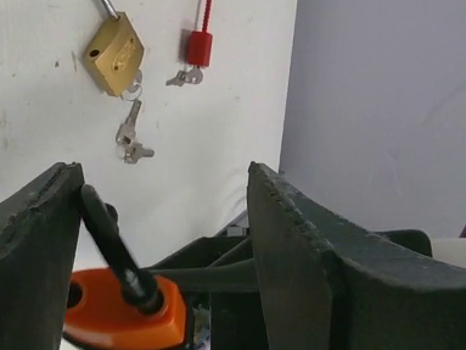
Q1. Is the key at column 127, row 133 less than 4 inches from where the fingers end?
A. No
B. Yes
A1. A

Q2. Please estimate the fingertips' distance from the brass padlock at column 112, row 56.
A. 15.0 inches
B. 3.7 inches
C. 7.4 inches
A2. C

